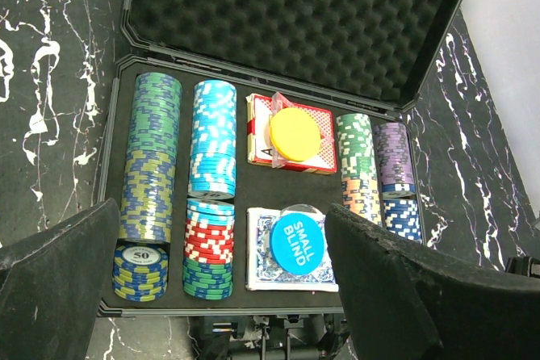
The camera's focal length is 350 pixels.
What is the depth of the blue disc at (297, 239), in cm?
28.1
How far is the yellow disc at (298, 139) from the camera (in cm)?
30.6
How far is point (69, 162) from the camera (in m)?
0.303
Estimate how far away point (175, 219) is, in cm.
27.3
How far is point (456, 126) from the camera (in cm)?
52.4
